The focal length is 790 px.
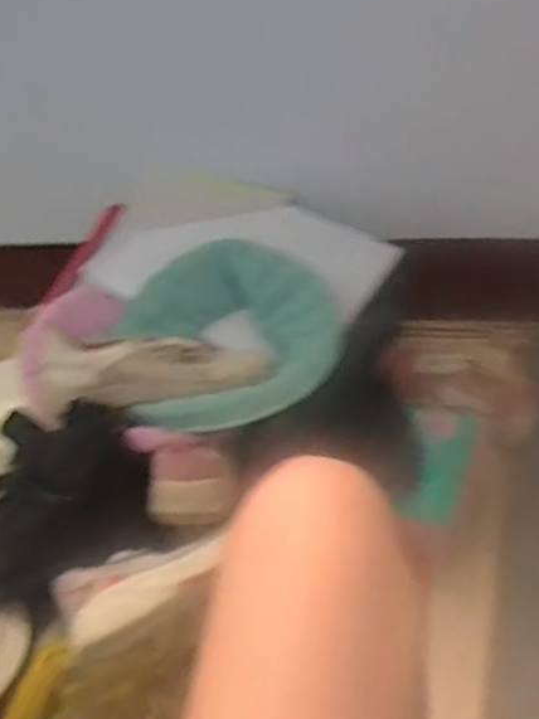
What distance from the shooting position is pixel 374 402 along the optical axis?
995mm

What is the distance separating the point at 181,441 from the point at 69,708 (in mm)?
314

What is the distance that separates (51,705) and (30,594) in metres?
0.119

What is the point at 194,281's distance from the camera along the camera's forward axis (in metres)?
1.032

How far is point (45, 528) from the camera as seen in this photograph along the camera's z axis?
0.864 m

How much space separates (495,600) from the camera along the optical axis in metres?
0.982

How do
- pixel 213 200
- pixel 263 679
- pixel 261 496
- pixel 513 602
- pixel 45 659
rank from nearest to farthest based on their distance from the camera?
pixel 263 679 < pixel 261 496 < pixel 45 659 < pixel 513 602 < pixel 213 200

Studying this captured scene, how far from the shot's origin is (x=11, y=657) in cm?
82.5

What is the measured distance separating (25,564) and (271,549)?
1.557 feet

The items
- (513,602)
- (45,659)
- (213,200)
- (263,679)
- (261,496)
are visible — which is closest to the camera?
(263,679)

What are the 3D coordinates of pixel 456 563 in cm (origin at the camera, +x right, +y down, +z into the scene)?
(23.3, 25.5, 100.5)

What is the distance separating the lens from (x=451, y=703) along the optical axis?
0.921 m

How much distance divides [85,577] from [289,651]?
45.3 centimetres

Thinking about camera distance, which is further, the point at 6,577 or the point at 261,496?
the point at 6,577

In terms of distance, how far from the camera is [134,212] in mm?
1183

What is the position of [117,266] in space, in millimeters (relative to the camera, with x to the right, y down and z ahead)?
(-217, -133, 1113)

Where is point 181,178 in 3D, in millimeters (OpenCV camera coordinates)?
(-133, -275, 1182)

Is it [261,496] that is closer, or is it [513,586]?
[261,496]

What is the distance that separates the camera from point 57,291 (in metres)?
1.087

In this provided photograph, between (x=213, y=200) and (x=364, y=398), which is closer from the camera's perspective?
(x=364, y=398)

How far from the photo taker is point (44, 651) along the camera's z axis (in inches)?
33.48

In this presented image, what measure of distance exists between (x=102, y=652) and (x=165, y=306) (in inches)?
16.90

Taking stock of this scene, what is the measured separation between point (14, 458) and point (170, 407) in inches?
7.31
